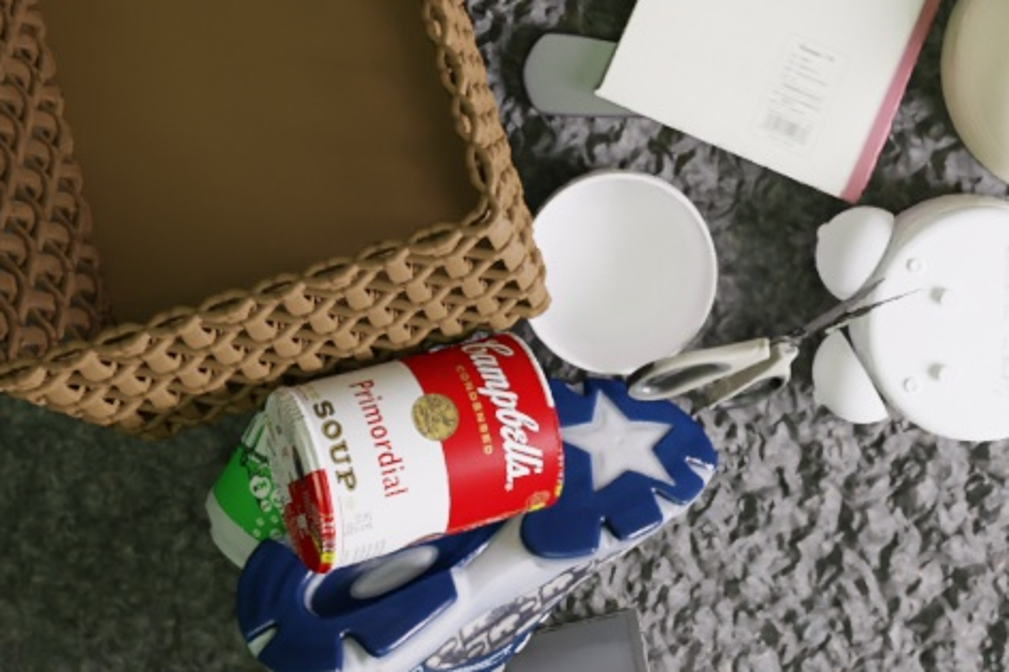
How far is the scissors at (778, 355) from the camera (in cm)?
99.5
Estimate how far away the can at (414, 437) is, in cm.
91.7
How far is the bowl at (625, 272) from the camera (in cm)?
103.0
